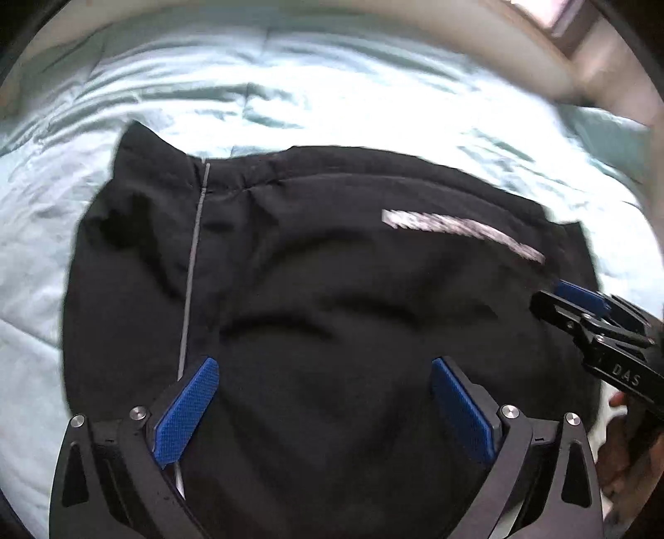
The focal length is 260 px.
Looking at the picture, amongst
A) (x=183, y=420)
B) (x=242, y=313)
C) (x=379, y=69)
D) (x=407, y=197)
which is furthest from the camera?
(x=379, y=69)

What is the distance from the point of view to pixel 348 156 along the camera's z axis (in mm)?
185

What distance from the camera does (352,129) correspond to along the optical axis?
0.223 meters

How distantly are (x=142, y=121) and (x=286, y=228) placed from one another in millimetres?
214

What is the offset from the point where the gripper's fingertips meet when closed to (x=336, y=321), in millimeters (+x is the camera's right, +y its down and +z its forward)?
(5, -12, 10)

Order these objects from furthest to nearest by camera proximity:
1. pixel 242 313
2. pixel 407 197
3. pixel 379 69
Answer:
pixel 379 69 > pixel 407 197 > pixel 242 313

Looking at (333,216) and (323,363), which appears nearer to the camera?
(323,363)

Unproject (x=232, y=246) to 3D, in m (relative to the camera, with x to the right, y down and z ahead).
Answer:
(-0.062, -0.022, 0.159)

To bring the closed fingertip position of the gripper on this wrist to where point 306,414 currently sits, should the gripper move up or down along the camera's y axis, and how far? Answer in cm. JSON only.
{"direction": "down", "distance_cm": 3.3}

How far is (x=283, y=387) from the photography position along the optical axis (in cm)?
12.4

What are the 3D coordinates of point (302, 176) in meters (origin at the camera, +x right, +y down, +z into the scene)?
(-0.019, -0.077, 0.179)

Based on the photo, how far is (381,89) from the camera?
25.7 cm

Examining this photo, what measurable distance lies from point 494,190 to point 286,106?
0.749 ft

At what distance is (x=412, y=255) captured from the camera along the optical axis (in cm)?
15.8

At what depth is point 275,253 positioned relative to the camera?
15.4cm

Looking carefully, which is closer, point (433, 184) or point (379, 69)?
point (433, 184)

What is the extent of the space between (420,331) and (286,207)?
4.55 inches

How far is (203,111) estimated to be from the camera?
19.3cm

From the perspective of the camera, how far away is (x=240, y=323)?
13.9 centimetres

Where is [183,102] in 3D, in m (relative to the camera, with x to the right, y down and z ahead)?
(-0.152, -0.188, 0.190)

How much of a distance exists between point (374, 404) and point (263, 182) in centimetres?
16.5

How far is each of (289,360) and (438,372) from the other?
0.075 m

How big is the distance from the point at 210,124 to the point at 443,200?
0.220 meters

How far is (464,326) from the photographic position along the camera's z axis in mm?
146

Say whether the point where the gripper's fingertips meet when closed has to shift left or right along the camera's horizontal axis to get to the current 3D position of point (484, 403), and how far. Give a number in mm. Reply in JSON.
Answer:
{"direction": "right", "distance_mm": 53}

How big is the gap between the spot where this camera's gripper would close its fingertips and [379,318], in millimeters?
35

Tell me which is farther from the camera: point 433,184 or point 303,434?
point 433,184
